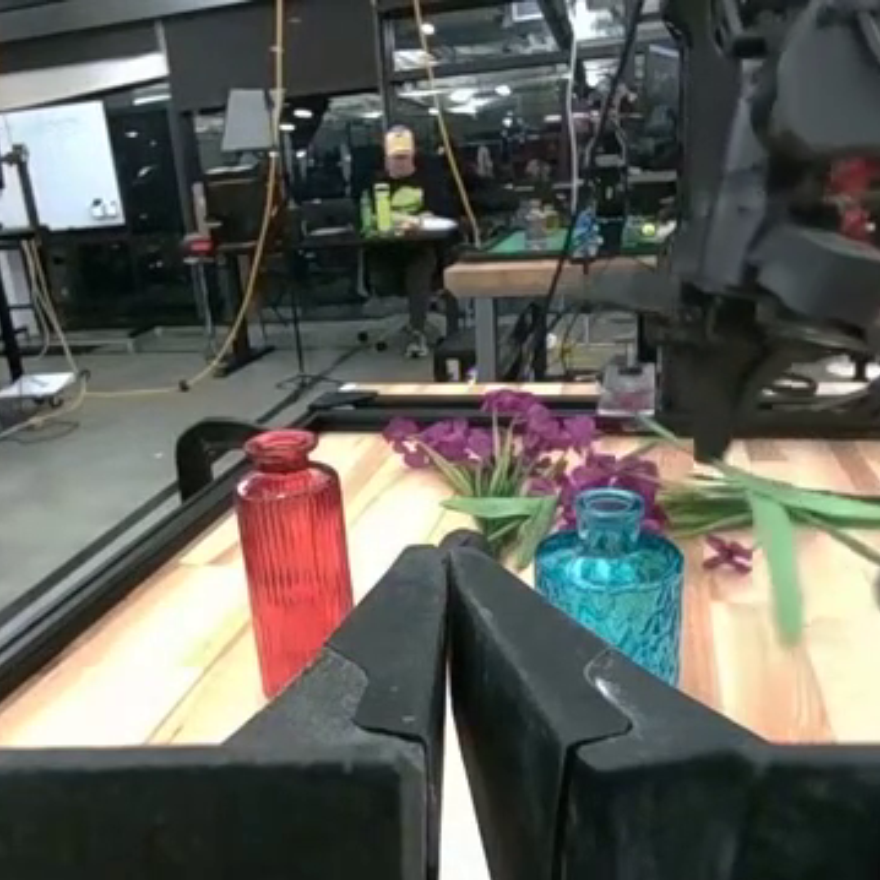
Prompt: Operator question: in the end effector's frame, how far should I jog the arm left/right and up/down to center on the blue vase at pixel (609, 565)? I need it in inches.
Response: Go 4 in to the right and 4 in down.

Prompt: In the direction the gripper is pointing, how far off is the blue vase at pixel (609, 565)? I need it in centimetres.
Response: I'd say 20 cm.

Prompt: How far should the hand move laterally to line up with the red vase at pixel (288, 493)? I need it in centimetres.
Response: Looks like 5 cm to the left.

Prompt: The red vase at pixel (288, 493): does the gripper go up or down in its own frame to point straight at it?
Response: To aim directly at the red vase at pixel (288, 493), the end effector must shift, in its own frame, down.

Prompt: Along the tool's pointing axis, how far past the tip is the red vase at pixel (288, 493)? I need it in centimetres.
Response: Approx. 24 cm.

